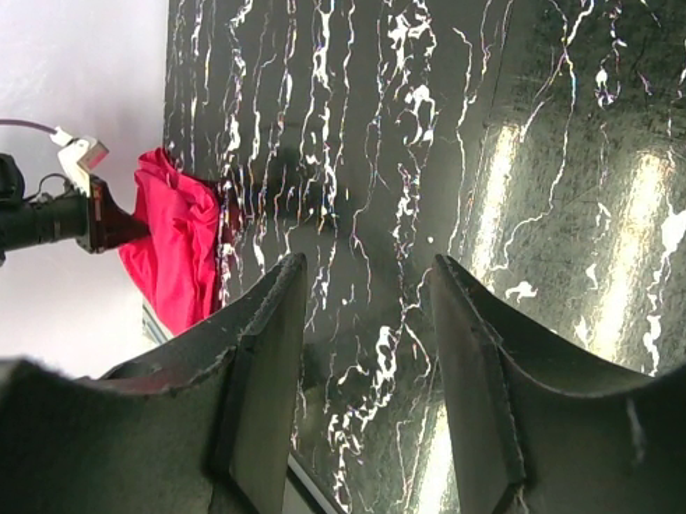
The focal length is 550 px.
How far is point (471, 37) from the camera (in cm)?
35.2
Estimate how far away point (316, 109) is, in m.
0.495
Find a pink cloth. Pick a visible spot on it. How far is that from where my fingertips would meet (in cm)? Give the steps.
Where the fingertips would meet: pixel (367, 264), depth ≈ 14.9 cm
Pink cloth: pixel (171, 264), depth ≈ 70.6 cm
Forward = object depth - fingertip depth = 70.6 - 14.9 = 55.7 cm
Right of the fingertips ≈ -26.1 cm
Down from the fingertips ≈ 7.3 cm
Total distance = √(forward² + right² + down²) = √(55.7² + (-26.1)² + 7.3²) = 61.9 cm
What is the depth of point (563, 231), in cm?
30.9
